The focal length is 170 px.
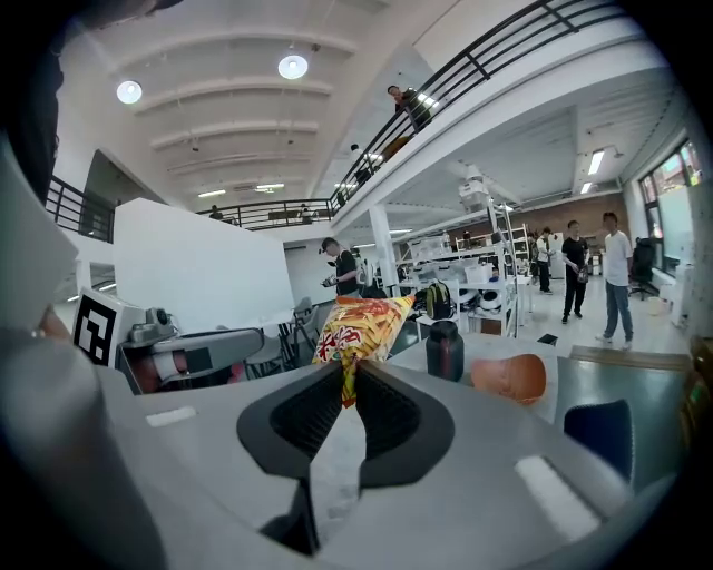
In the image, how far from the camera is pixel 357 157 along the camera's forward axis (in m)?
3.430

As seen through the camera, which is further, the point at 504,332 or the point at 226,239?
the point at 226,239

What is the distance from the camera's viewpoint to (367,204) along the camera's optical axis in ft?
10.441

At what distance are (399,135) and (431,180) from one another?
101.4 cm

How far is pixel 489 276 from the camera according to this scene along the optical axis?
1.718 metres

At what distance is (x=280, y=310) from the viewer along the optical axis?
312.7 cm

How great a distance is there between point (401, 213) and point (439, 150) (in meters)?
2.586

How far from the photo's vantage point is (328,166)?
191.72 inches

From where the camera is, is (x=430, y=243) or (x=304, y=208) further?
(x=304, y=208)

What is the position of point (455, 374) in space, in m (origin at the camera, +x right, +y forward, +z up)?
(0.339, 0.477, -0.319)

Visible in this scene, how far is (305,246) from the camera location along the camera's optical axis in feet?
17.893

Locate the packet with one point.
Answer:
(362, 324)

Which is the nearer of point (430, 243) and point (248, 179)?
point (430, 243)

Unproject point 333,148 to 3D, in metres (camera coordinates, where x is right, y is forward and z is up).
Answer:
(-0.592, 4.057, 3.744)

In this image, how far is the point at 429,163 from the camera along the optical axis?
1.763 m

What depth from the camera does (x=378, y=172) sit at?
253.6cm

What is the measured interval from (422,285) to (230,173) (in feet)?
24.744

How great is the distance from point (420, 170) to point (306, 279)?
456.5 centimetres
